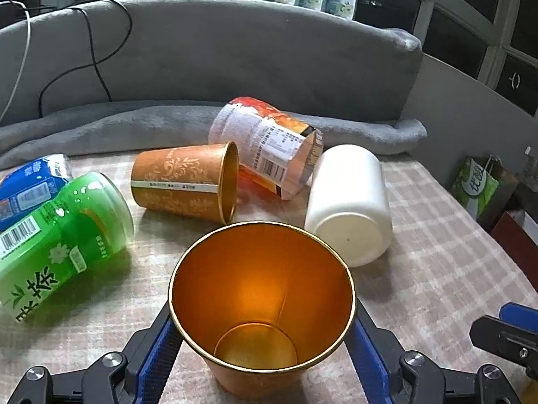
Tell me how wide the orange paper cup at column 185, row 180 is. Measure in cm. 5.6cm.
Do you think the green can at column 77, row 229 or the orange paper cup at column 185, row 180 is closer to the camera? The green can.
Could you tell me how far apart the grey blanket at column 131, row 124 and the white cup at column 347, row 214 really are, in cm? 27.7cm.
distance from the green can at column 77, row 229 to the orange paper cup at column 185, row 180, in cm? 9.1cm.
